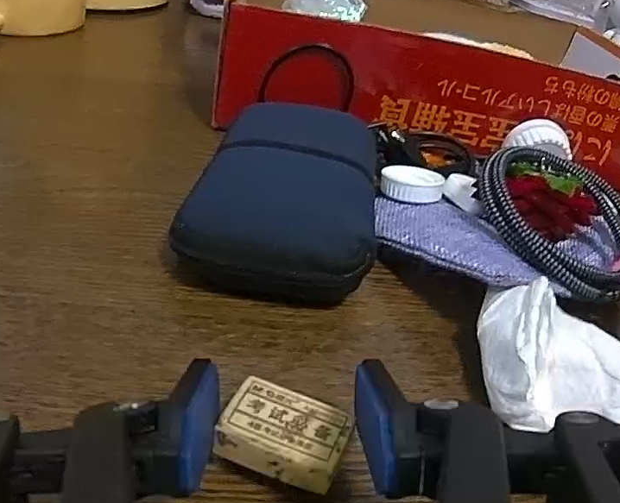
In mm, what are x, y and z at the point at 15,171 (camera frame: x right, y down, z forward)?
(-134, -36, 269)

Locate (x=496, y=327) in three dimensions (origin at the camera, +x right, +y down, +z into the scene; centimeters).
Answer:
(6.1, 2.5, 20.1)

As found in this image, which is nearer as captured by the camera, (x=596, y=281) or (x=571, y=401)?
(x=571, y=401)

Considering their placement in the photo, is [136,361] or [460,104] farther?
[460,104]

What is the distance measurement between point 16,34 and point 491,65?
349mm

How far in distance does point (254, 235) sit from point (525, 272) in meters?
0.107

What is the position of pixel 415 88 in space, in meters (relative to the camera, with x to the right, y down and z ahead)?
(0.057, -0.087, 0.334)

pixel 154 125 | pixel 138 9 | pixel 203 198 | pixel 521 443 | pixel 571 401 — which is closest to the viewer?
pixel 521 443

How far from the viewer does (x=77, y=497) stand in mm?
73

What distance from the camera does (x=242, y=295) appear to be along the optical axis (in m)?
0.225

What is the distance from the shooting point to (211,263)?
21.3 centimetres

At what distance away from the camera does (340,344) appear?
21.3 cm

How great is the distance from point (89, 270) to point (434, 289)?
0.131 meters

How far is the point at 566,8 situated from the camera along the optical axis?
772 mm

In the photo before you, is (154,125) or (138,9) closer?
(154,125)

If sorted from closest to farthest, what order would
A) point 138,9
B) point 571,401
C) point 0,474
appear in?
point 0,474
point 571,401
point 138,9

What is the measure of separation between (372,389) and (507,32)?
0.500 m

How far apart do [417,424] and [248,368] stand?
9.2cm

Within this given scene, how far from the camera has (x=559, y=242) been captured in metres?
0.278

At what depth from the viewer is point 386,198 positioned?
28.9 centimetres

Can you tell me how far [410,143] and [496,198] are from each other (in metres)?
0.074

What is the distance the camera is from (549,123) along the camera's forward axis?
1.117ft

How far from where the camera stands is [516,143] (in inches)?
13.35
